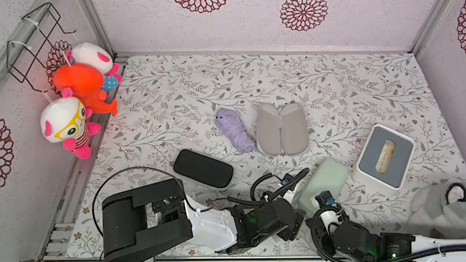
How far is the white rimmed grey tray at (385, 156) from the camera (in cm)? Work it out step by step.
Opposite edges: (362, 146), (408, 166)
Real span ≈ 13.5 cm
Apparent span = √((408 - 362)² + (166 - 146)²) = 50 px
Focal length ≈ 320 px
Depth = focal length × real span / apparent span = 320 × 13.5 / 50 = 86.4 cm
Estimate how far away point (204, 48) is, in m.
1.270
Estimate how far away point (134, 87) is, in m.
1.140
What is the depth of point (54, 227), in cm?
86.1
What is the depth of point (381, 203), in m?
0.879
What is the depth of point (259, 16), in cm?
116.0
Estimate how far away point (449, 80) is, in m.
1.098
